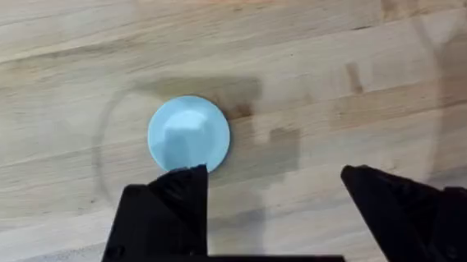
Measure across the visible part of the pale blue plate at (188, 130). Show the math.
Real span ≈ 11.4 cm
Opposite edges: (148, 132), (229, 134)
Span in the image = √((229 − 148)² + (134 − 132)²) = 81 px
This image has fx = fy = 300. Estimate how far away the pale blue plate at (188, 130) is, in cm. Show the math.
Distance from the camera = focal length × real span / span in the image = 300 × 11.4 / 81 = 42.2 cm
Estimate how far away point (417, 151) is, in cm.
44.8
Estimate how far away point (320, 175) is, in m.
0.445
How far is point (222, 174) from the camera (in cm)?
43.7
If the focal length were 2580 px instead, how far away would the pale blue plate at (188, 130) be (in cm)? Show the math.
Distance from the camera = focal length × real span / span in the image = 2580 × 11.4 / 81 = 363.1 cm
